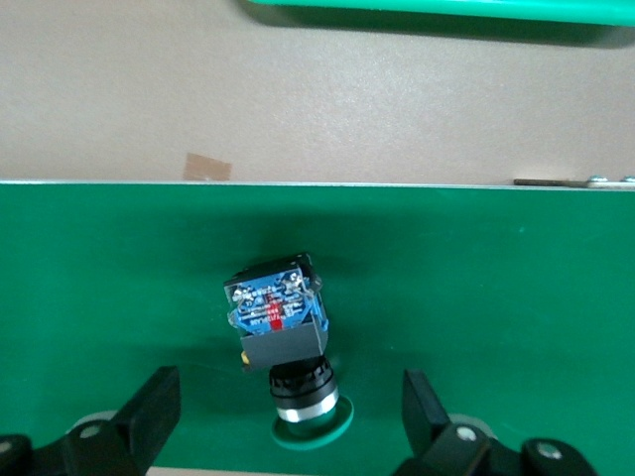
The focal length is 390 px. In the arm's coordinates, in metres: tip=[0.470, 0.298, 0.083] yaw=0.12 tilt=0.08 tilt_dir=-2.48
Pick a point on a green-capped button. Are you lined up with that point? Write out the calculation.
Green-capped button: at (283, 342)
Where the gripper would land: (294, 379)
Offset right in the image: about -0.002 m
Offset up in the image: about 0.021 m
Image right, in the arm's axes = (cos(yaw), sin(yaw)) = (cos(0.12), sin(0.12)) = (0.993, 0.120)
Image up, in the arm's axes = (-sin(yaw), cos(yaw)) = (-0.120, 0.993)
Move = offset right * image right + offset up * image up = -0.002 * (0.993, 0.120) + 0.021 * (-0.120, 0.993) = (-0.005, 0.021) m
Target = tip + move = (0.470, 0.298) + (-0.005, 0.021) = (0.465, 0.319) m
Distance to move = sqrt((-0.005)^2 + 0.021^2) = 0.022 m
Lined up (within 0.02 m)? 0.022 >= 0.02, so no
